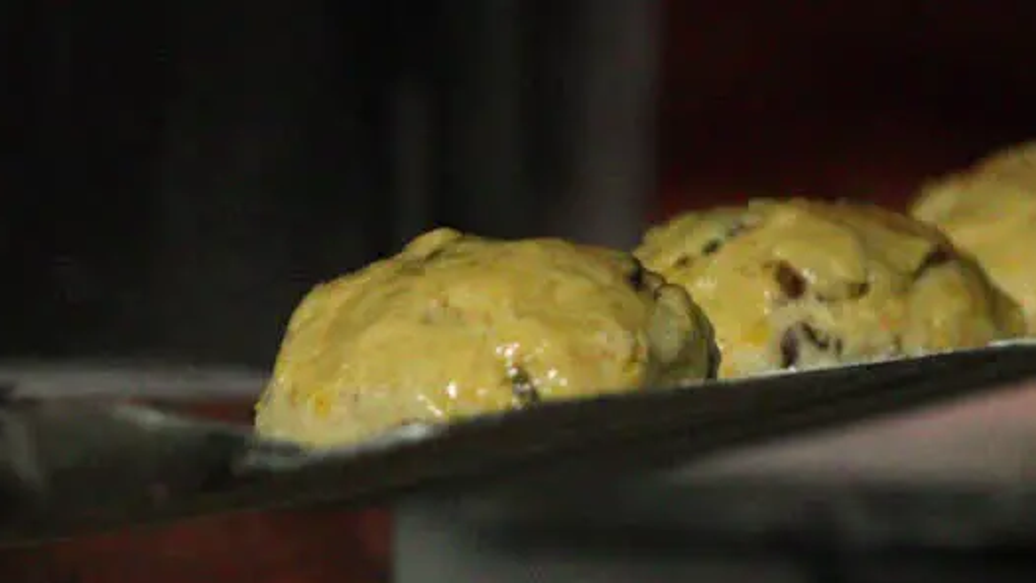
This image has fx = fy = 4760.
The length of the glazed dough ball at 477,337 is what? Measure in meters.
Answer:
Approximately 0.095m.
